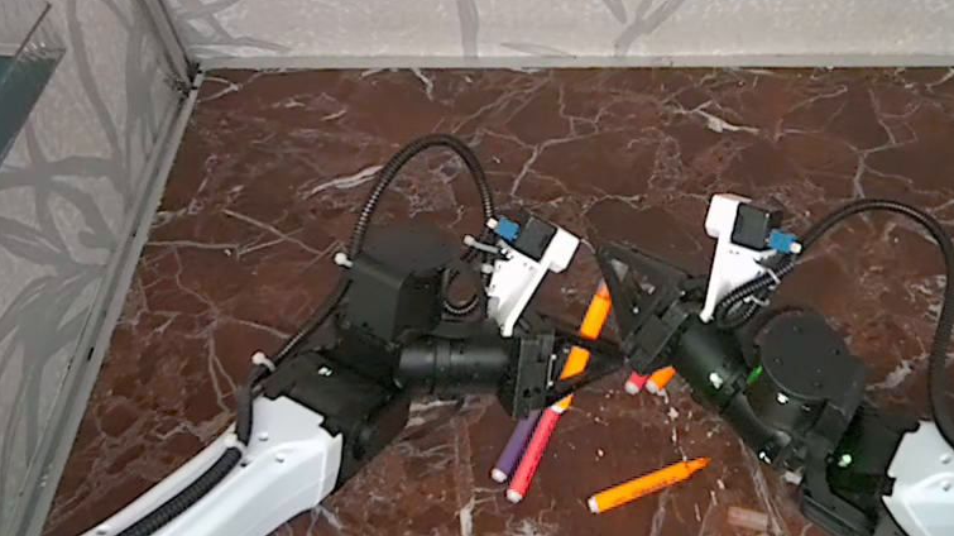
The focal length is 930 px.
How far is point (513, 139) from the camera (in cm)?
115.9
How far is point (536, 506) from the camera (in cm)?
87.1
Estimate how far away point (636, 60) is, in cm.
127.2
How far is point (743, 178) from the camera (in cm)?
112.5
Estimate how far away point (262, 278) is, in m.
1.03
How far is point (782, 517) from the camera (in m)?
0.86
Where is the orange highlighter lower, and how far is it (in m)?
(623, 491), 0.878 m
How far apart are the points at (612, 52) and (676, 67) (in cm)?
9.2
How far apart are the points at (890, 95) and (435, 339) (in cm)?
76.7
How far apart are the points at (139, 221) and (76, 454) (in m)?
0.30
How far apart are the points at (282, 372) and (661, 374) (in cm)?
27.1
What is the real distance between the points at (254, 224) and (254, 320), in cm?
13.0
